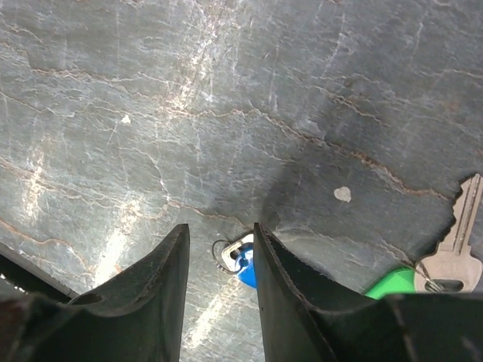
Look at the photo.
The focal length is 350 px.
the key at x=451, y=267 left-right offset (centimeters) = right: 9.1
